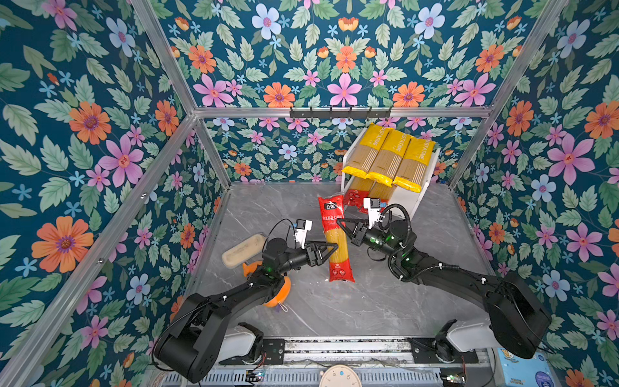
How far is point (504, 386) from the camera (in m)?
0.67
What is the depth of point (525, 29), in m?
0.75
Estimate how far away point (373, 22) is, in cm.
71.8
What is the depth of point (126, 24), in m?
0.67
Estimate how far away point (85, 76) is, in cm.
55.5
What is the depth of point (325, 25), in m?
0.73
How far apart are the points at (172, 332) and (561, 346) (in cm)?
102.7
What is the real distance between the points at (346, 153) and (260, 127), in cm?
43.3
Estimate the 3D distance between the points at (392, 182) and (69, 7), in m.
0.89
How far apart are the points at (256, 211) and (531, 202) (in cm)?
107.7
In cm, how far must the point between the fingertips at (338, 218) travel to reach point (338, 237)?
5.9
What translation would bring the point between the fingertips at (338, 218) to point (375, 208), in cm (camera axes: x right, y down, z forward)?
10.5, -3.4, -5.7
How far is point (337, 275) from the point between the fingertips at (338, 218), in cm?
18.7
